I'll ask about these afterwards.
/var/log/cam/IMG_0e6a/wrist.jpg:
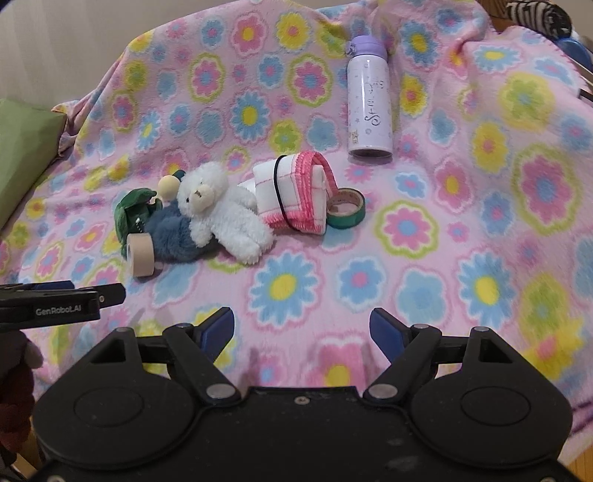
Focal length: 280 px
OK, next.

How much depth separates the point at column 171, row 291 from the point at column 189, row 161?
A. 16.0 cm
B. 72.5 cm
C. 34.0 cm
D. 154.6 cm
A
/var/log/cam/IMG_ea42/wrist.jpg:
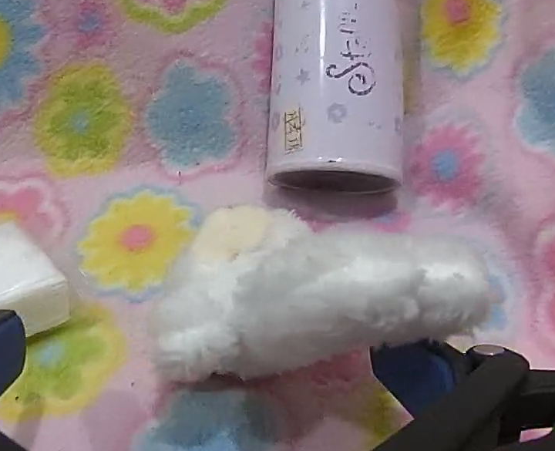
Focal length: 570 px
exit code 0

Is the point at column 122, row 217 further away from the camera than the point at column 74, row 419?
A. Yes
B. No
A
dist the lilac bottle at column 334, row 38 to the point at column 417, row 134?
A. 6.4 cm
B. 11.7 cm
A
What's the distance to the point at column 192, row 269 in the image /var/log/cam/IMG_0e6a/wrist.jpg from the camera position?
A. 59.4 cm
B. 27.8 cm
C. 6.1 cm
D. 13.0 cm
B
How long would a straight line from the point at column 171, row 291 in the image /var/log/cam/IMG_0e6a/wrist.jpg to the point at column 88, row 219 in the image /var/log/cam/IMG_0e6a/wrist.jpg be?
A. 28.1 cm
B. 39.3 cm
A
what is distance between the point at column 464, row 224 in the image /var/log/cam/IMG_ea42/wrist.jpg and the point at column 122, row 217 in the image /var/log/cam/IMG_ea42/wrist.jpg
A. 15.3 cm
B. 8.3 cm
A
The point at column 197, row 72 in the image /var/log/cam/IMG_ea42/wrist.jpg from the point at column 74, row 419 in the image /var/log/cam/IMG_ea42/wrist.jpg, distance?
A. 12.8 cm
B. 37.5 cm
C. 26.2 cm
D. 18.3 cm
D
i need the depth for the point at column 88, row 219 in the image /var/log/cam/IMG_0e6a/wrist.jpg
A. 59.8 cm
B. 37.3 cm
B
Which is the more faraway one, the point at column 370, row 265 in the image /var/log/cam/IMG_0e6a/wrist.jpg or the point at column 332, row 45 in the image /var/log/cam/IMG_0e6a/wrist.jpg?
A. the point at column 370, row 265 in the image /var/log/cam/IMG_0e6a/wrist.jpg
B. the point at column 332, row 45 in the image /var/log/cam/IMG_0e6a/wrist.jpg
B
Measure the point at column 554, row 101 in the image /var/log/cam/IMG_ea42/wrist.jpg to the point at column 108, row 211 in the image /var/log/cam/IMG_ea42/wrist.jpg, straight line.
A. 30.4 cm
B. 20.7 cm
B
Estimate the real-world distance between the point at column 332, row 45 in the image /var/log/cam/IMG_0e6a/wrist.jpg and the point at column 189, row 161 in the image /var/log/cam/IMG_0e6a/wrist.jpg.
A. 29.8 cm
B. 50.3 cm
A
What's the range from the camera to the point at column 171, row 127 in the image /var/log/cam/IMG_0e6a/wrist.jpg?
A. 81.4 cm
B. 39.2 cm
B
